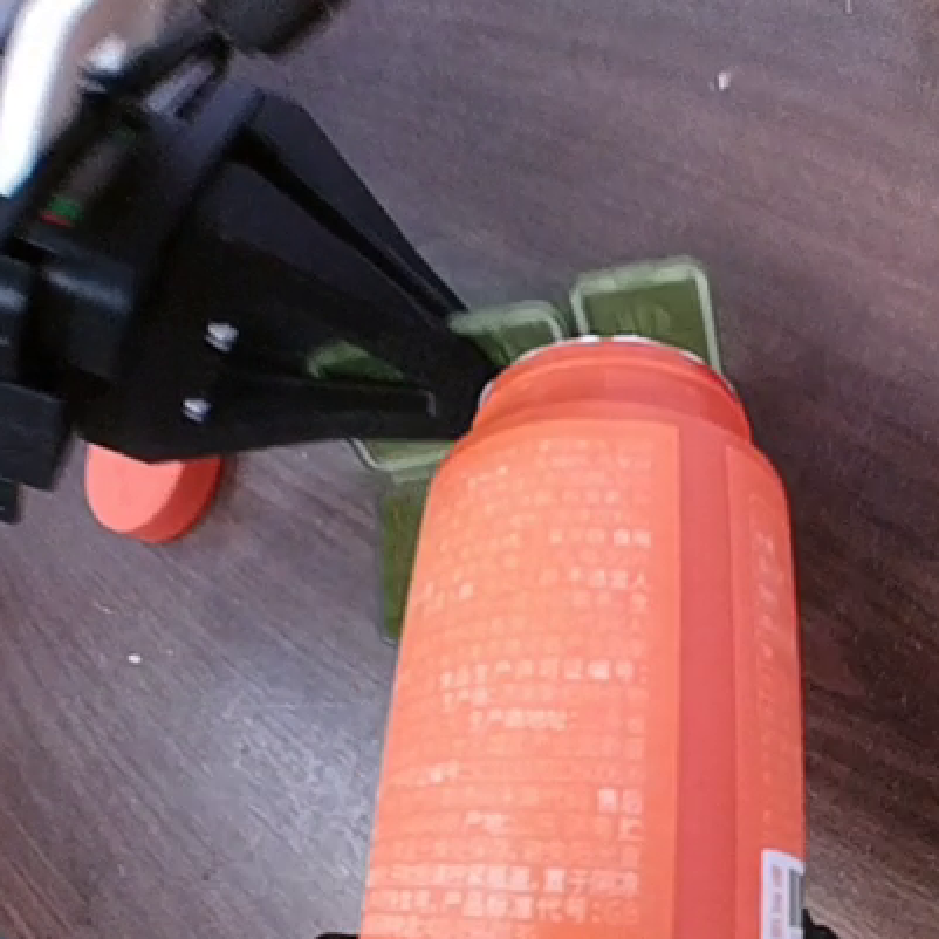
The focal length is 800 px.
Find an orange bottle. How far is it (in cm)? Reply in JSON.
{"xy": [581, 937], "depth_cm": 6.5}
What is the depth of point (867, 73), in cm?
19.8
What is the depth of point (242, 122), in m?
0.122
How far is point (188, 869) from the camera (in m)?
0.220
